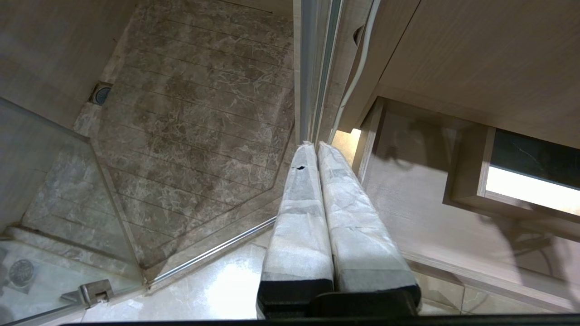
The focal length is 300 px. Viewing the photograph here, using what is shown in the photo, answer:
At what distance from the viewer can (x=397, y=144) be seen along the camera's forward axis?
80.5 centimetres

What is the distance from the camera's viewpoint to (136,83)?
1099 millimetres

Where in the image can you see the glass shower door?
[313, 68]

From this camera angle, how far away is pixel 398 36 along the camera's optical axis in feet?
1.438

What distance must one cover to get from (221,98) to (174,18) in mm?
411

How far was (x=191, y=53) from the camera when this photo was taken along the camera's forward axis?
1.136 metres

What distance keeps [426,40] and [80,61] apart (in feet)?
3.686

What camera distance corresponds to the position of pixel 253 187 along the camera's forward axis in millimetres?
1015

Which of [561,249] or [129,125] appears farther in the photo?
[129,125]

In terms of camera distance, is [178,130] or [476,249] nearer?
[476,249]

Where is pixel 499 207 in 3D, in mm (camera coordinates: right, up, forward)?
(510, -100, 702)

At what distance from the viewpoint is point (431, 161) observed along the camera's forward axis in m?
0.797

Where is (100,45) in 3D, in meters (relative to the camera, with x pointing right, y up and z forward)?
(-0.699, 0.447, 1.079)

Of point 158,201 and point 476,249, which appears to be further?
point 158,201

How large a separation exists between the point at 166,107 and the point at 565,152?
4.194 ft

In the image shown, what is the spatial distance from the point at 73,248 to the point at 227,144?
1.965 feet

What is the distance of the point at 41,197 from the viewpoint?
96.2cm

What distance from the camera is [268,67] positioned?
1.126 meters
